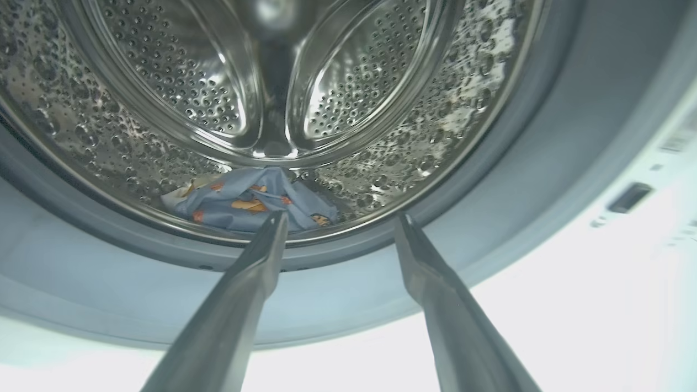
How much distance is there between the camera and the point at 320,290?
0.726ft

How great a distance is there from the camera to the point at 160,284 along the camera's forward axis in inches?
7.68

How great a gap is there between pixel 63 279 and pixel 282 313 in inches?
5.29

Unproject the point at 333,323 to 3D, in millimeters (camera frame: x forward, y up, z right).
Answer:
(201, -93, -11)

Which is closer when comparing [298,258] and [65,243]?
[65,243]

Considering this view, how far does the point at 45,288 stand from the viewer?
138 millimetres

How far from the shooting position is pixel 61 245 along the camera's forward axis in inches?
6.15

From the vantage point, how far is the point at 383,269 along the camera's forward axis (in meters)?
0.22

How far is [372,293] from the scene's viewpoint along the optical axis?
20.8 centimetres

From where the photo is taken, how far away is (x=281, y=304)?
8.50 inches

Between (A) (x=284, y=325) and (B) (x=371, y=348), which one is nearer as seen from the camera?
(A) (x=284, y=325)

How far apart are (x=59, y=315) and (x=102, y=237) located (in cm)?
6.1

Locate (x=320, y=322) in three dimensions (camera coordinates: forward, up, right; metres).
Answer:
(0.202, -0.093, -0.021)

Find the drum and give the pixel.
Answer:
(161,63)

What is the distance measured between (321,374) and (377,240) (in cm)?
13.5

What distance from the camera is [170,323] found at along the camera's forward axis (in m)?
0.18

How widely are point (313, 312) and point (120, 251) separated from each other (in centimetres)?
14.5

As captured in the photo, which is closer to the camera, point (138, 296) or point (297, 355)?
point (138, 296)
